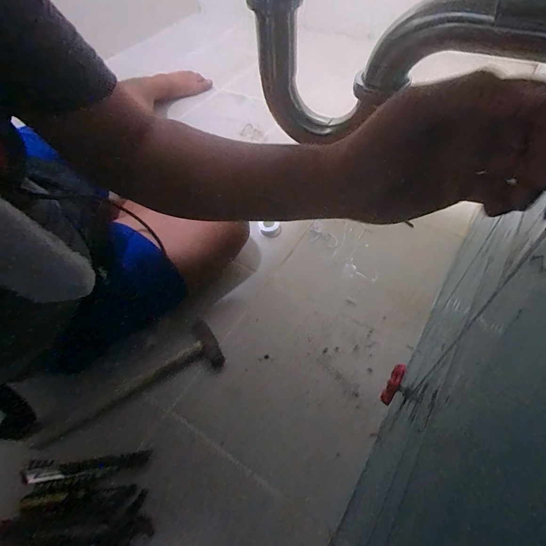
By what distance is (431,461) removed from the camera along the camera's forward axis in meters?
0.485

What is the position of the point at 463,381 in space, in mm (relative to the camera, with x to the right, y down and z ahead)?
(305, 173, 535)

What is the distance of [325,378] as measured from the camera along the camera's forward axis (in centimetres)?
57.6

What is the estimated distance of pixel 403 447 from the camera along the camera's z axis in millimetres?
500

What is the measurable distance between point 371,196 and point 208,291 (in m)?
0.479

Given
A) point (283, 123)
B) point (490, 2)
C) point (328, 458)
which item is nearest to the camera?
point (490, 2)

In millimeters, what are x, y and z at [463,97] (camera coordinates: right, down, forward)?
(108, -100, 190)

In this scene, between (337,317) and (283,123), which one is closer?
(283,123)

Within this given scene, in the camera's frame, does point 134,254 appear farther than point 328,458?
Yes

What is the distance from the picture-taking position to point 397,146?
0.738 feet

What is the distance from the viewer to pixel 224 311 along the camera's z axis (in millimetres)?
648

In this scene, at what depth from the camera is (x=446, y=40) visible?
0.697 ft

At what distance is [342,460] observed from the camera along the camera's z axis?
0.490 metres

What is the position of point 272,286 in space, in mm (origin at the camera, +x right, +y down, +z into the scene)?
(0, 29, 689)

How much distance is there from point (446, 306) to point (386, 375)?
165 millimetres

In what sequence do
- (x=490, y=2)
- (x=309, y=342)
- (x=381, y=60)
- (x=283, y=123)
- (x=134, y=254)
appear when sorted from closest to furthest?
(x=490, y=2), (x=381, y=60), (x=283, y=123), (x=134, y=254), (x=309, y=342)

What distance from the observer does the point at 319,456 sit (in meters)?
0.498

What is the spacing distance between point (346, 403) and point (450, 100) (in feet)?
1.560

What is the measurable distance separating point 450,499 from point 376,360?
0.684 feet

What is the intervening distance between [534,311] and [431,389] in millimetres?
195

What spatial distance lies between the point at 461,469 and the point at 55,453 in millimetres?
624

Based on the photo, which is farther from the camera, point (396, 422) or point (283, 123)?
point (396, 422)

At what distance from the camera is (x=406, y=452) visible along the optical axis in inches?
19.49
